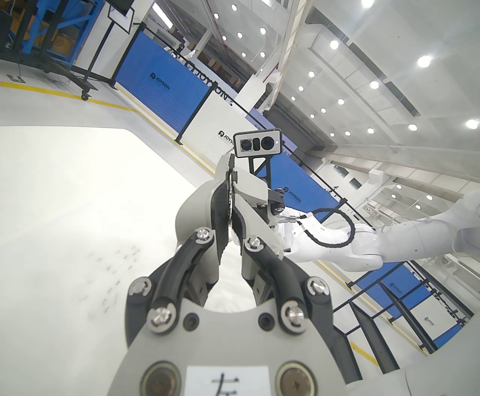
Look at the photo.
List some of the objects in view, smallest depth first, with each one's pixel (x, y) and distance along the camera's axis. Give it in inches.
1. cardboard box: [62, 44], 77.4 in
2. blue partition panel: [164, 84], 115.6 in
3. white partition panel: [210, 133], 123.9 in
4. blue partition panel: [302, 193], 127.4 in

